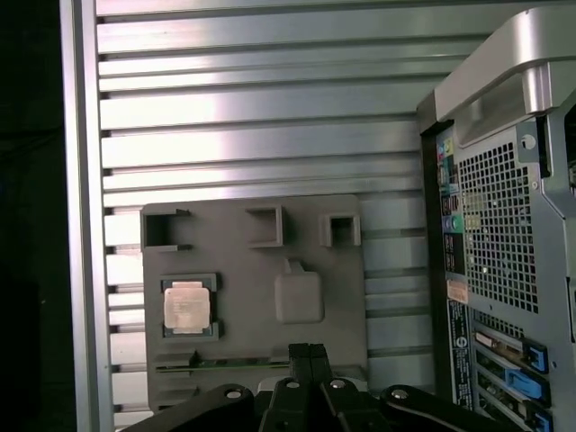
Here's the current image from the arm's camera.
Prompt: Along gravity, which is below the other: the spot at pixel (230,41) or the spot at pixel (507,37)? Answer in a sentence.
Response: The one that's lower is the spot at pixel (230,41).

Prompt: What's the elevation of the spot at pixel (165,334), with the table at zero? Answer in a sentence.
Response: Measured up from the table, the spot at pixel (165,334) is at 1.7 cm.

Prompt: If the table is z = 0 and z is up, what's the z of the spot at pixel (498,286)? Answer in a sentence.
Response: Measured up from the table, the spot at pixel (498,286) is at 10.2 cm.

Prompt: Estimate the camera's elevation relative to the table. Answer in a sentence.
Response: The lens's height over the table is 36.2 cm.

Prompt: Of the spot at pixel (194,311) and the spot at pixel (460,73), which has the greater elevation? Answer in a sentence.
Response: The one that's higher is the spot at pixel (460,73).

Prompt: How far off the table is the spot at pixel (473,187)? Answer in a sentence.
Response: Relative to the table, the height of the spot at pixel (473,187) is 7.8 cm.

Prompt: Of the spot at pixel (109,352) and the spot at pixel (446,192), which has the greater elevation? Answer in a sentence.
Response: Of the spot at pixel (109,352) and the spot at pixel (446,192), the spot at pixel (446,192) is higher.

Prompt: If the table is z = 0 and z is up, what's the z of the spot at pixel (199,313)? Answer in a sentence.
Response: Measured up from the table, the spot at pixel (199,313) is at 2.1 cm.

